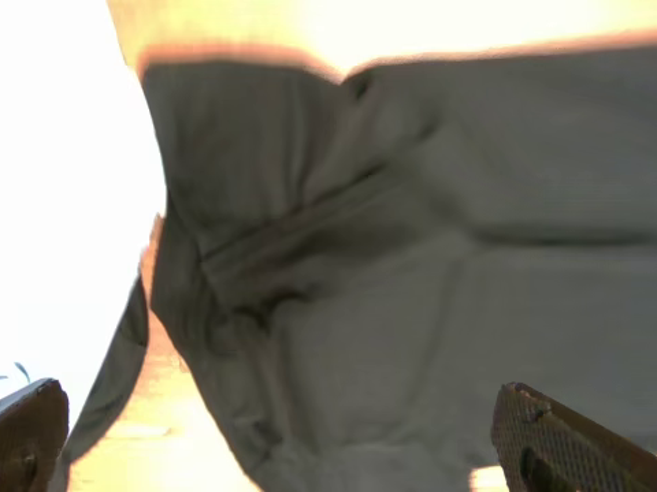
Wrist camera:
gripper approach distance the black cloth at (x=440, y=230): 22.1 centimetres
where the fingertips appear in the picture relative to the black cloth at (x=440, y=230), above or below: below
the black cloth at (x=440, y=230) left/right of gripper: right
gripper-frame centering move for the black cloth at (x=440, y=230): right by 11.3 centimetres; down by 5.7 centimetres
